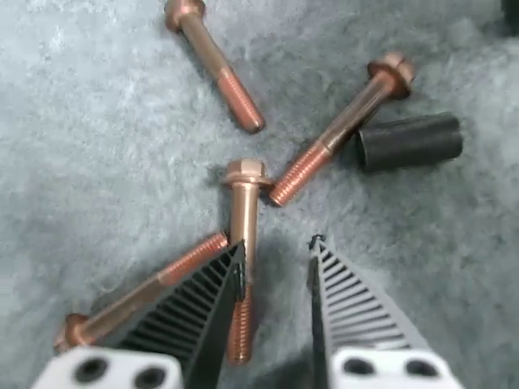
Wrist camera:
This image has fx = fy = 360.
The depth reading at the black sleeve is 133 millimetres.
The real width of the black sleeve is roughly 18 millimetres.
